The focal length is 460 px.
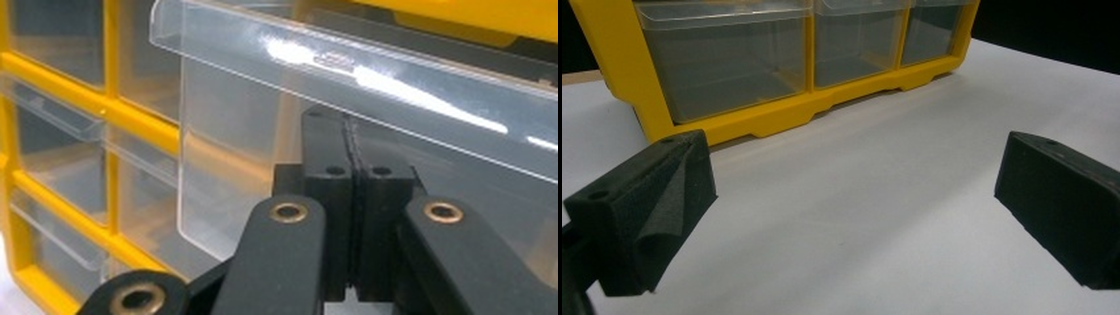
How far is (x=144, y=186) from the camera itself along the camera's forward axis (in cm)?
27.7

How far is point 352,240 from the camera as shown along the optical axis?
8.8 centimetres

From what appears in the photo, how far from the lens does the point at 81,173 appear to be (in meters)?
0.316

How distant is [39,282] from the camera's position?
39.6 cm

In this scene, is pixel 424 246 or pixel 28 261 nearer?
pixel 424 246

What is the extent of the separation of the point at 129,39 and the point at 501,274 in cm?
23.3

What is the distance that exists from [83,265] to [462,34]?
0.291 metres

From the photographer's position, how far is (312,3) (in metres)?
0.167

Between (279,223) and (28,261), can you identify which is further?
(28,261)

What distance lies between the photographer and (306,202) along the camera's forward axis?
0.077 metres

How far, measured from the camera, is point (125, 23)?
0.246 meters

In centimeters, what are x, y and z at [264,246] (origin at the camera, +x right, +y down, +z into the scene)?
(-0.2, 1.3, 6.7)

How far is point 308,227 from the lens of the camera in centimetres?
7.1

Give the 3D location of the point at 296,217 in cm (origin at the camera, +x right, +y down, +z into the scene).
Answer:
(0.3, 1.0, 7.5)

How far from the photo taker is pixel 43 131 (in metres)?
0.332

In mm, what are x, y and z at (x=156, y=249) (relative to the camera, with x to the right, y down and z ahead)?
(-74, 56, 287)

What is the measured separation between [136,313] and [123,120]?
221mm

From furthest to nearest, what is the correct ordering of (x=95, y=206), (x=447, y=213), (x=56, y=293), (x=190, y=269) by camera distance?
1. (x=56, y=293)
2. (x=95, y=206)
3. (x=190, y=269)
4. (x=447, y=213)

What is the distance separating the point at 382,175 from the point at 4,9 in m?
0.329

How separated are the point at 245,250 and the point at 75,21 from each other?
258 mm

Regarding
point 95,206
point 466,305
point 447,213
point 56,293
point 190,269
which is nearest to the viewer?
point 466,305

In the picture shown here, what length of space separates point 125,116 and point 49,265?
19.9 centimetres

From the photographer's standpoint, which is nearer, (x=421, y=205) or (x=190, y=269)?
(x=421, y=205)
